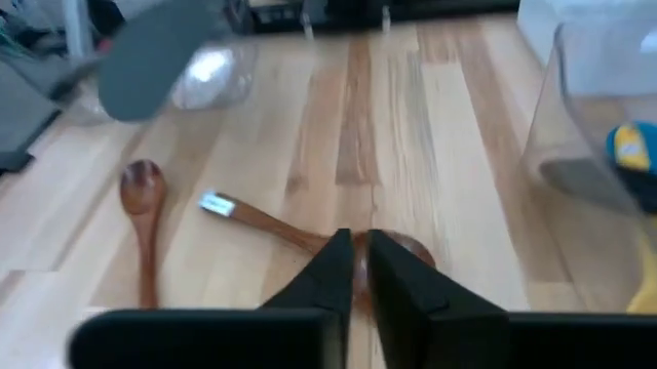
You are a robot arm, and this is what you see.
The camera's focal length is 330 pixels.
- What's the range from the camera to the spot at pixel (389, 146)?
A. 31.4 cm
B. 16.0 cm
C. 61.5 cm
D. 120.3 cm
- A
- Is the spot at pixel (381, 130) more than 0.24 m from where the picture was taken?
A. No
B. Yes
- B
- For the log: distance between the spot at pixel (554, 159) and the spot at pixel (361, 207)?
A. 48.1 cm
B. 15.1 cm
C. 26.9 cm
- B
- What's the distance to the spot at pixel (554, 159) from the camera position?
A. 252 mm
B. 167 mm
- A
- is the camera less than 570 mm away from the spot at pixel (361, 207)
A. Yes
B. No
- A
